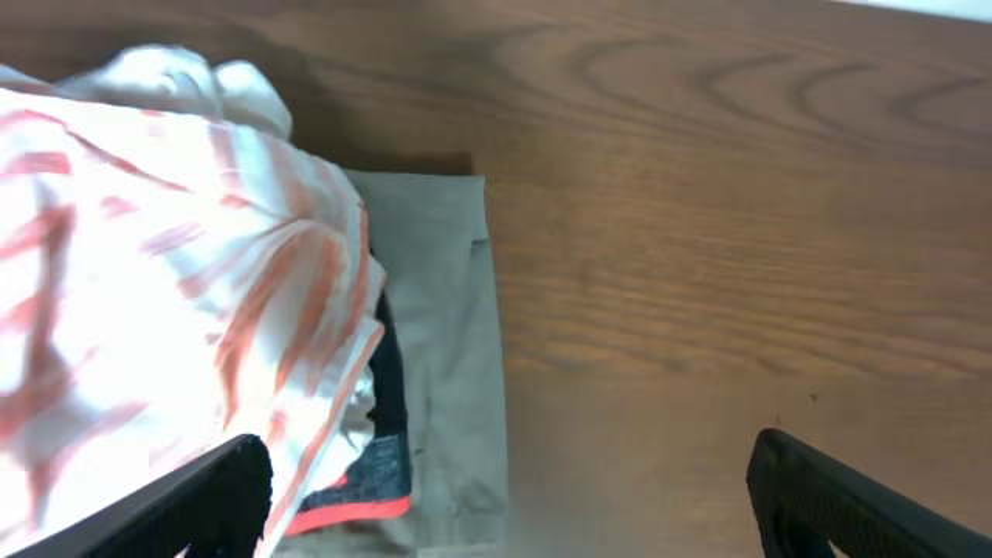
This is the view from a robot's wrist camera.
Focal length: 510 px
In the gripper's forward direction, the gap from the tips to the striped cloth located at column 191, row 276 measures 9.6 centimetres.
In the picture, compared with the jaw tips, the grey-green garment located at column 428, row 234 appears higher.
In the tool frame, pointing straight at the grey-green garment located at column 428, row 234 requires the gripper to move down.
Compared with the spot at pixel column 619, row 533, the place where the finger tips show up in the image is higher.
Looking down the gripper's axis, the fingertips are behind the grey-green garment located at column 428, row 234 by 23.6 centimetres.
